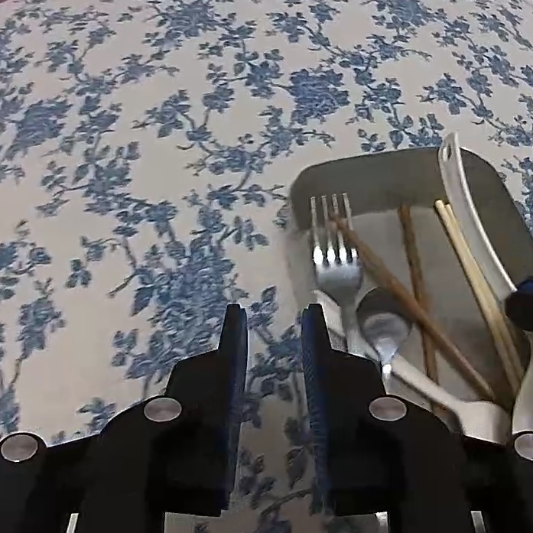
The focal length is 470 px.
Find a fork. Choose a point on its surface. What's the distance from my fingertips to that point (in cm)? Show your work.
Where the fingertips would meet: at (274, 325), depth ≈ 13.1 cm
Fork: at (337, 267), depth ≈ 26.6 cm
Ahead = object depth - fingertip depth = 26.6 - 13.1 = 13.5 cm
Right of the fingertips ≈ 3.6 cm
Down from the fingertips ≈ 0.2 cm
Distance = √(ahead² + right² + down²) = √(13.5² + 3.6² + 0.2²) = 14.0 cm
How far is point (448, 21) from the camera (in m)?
0.461
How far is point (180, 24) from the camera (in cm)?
44.2
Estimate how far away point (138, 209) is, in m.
0.297
